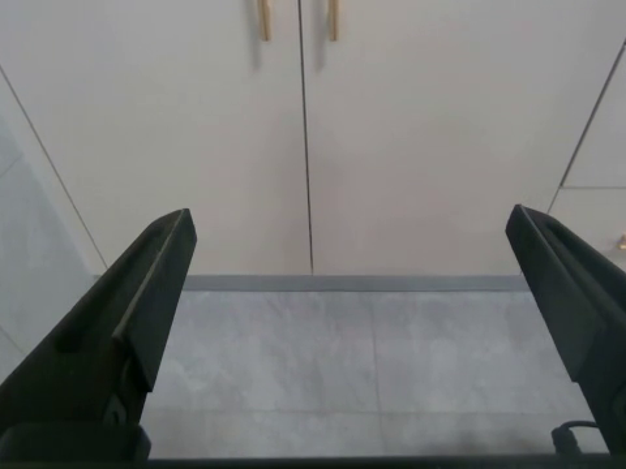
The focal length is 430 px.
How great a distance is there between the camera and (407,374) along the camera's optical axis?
29.76 inches

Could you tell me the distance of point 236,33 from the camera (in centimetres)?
47.9

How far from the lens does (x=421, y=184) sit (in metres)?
0.63

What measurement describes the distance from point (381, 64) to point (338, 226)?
0.27 metres

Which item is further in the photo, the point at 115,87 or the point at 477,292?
the point at 477,292

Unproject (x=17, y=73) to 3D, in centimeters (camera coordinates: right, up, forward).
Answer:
(-35.6, 19.4, 51.4)

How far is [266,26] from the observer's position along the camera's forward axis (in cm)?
45.8

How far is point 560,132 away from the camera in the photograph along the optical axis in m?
0.56

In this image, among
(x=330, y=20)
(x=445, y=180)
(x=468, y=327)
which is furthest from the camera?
(x=468, y=327)

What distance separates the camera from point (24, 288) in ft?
1.96

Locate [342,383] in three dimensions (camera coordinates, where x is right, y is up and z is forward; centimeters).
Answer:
(5.2, -26.5, 74.9)

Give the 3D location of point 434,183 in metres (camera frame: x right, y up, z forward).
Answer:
(0.180, 0.077, 0.624)

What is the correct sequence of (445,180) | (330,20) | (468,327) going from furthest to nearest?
(468,327) → (445,180) → (330,20)

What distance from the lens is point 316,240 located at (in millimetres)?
711

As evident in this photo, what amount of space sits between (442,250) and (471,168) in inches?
6.79

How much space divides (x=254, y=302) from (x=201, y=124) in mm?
427

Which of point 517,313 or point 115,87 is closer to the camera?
point 115,87

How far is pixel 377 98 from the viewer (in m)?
0.53

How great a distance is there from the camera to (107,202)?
0.66 meters

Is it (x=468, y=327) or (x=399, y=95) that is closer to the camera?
(x=399, y=95)

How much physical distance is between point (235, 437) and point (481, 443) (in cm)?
39.9

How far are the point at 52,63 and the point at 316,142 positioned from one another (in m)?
0.33

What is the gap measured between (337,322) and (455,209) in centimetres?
33.1
